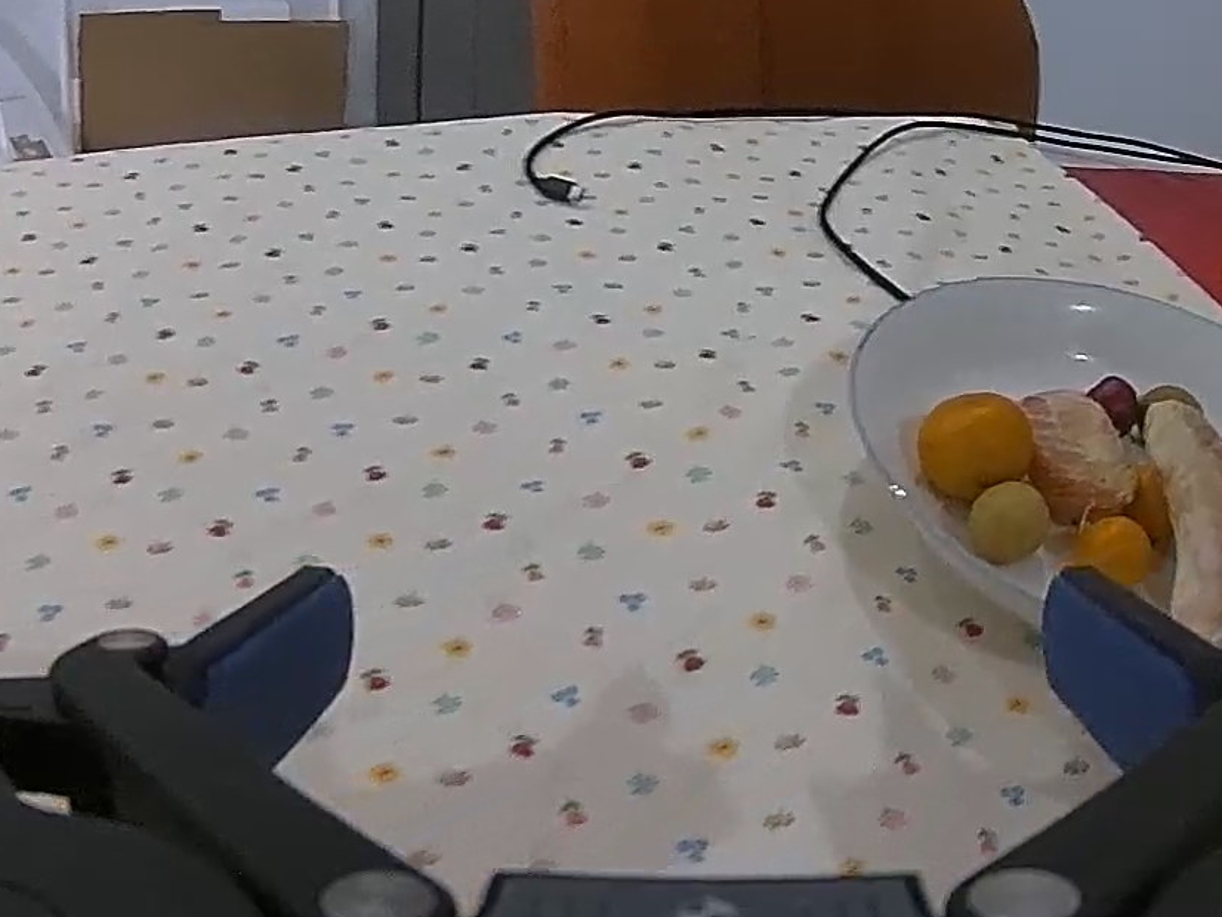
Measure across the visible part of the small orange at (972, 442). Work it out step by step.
True size ≈ 3.2 cm
Endpoints: (952, 398), (992, 484)
Size in the image = √((992 - 952)² + (484 - 398)²) = 95 px
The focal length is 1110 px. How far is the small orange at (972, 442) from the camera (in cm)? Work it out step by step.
Depth = focal length × true size / size in the image = 1110 × 3.2 / 95 = 37.4 cm
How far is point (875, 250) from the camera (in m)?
0.53
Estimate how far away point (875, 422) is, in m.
0.36
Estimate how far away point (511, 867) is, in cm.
23.9
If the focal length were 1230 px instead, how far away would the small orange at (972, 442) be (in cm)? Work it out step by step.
Depth = focal length × true size / size in the image = 1230 × 3.2 / 95 = 41.4 cm
